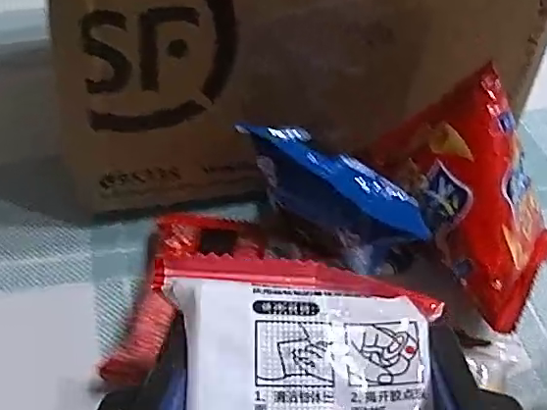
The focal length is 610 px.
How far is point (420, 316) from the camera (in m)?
0.112
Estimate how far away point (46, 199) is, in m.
0.243
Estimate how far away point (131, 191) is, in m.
0.228
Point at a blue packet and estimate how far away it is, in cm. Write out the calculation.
Position in the image: (368, 217)
Opposite edges: (251, 125), (397, 246)
Apparent span = √((397 - 251)² + (246 - 125)²) = 190 px
Physical span ≈ 6.3 cm
Depth = focal length × physical span / apparent span = 610 × 6.3 / 190 = 20.2 cm
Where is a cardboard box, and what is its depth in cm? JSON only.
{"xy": [172, 44], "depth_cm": 19.1}
